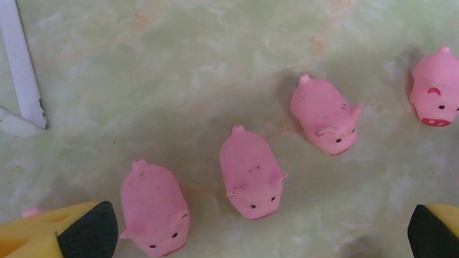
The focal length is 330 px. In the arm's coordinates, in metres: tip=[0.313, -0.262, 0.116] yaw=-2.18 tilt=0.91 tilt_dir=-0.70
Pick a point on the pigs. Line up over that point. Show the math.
Pigs: at (251, 172)
Spot straight below the gripper: (245, 213)
Offset right in the picture ≈ 0.002 m
Offset up in the picture ≈ 0.020 m
Picture right, in the arm's axes = (cos(yaw), sin(yaw)) = (cos(-2.18), sin(-2.18)) = (-0.572, -0.820)
Picture up, in the arm's axes = (-sin(yaw), cos(yaw)) = (0.820, -0.572)
Move = offset right · picture right + offset up · picture up = 0.002 · (-0.572, -0.820) + 0.020 · (0.820, -0.572) = (0.015, -0.013) m
Target = tip + move = (0.313, -0.262) + (0.015, -0.013) = (0.328, -0.275) m
Length of the move = √(0.015² + (-0.013)²) = 0.01985 m
Lined up before the move (within 0.02 m)? 0.01985 < 0.02, so yes
